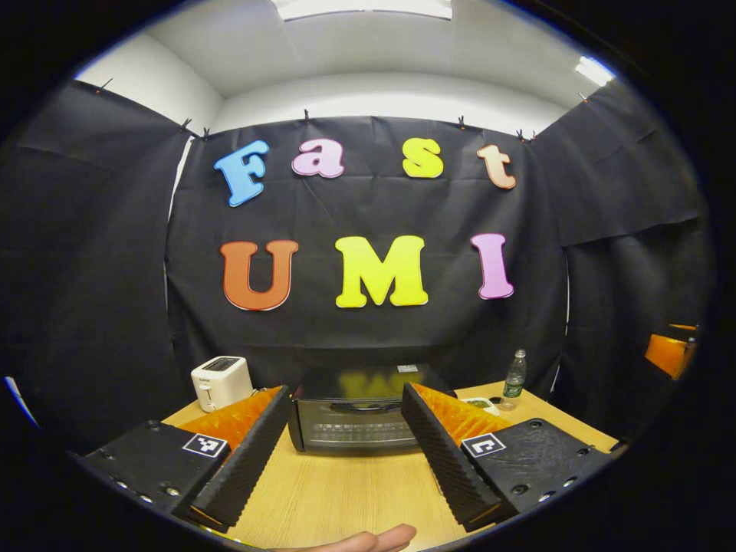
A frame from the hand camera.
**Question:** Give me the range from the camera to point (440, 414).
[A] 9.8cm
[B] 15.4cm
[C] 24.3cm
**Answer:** [A]

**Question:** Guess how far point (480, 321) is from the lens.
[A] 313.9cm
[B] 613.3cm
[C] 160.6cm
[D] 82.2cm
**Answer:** [D]

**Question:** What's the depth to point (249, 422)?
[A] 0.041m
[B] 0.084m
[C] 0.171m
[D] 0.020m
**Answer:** [B]

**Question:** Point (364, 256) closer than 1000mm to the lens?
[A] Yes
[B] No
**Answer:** [A]

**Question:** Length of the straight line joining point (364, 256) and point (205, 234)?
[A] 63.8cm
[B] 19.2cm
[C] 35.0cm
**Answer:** [A]

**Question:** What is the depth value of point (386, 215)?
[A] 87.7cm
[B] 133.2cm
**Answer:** [A]

